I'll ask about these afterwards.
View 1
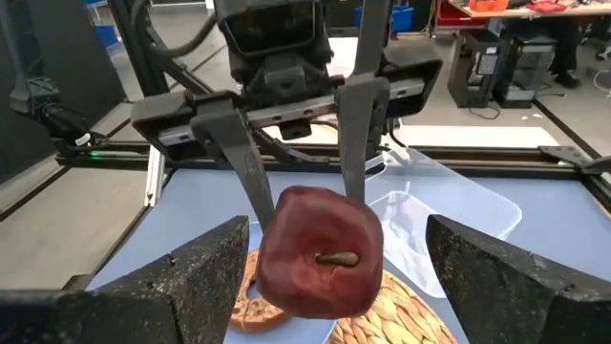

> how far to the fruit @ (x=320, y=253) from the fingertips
about 1.0 inches
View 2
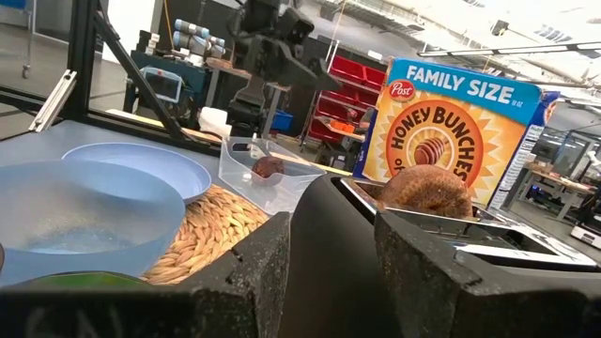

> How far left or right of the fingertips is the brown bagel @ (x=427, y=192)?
right 3.3 inches
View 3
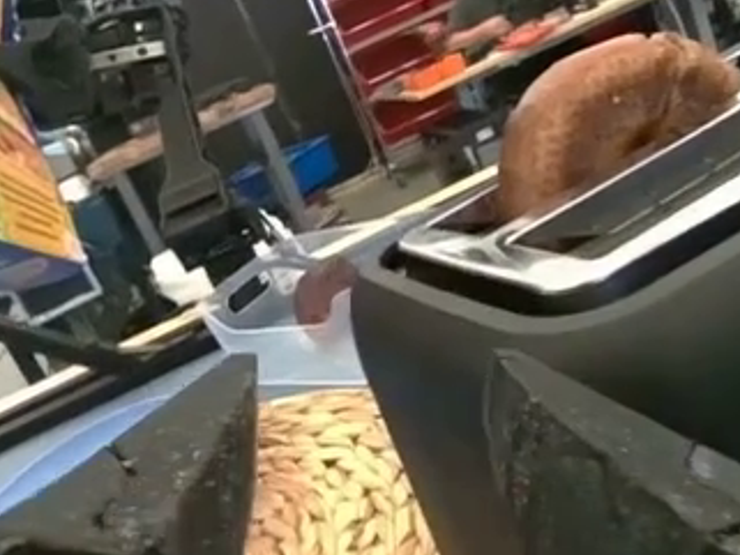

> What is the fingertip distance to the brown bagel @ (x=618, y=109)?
about 5.8 inches
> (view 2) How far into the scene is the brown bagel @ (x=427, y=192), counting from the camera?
about 9.0 inches
